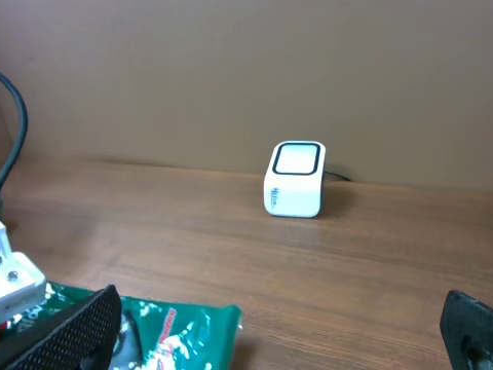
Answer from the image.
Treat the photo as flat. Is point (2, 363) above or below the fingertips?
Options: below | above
below
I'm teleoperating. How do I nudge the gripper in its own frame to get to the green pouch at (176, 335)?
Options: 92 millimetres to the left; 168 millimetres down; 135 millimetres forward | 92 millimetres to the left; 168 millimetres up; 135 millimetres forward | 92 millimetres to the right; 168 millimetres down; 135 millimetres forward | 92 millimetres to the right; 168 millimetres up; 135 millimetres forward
92 millimetres to the left; 168 millimetres down; 135 millimetres forward
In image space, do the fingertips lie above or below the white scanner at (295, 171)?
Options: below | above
below
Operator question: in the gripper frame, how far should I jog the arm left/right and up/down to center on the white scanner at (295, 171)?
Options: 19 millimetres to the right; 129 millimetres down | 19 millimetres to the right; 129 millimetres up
19 millimetres to the right; 129 millimetres down
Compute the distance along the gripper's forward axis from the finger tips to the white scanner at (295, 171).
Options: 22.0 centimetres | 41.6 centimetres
41.6 centimetres
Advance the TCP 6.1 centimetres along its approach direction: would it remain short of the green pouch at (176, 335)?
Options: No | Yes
Yes
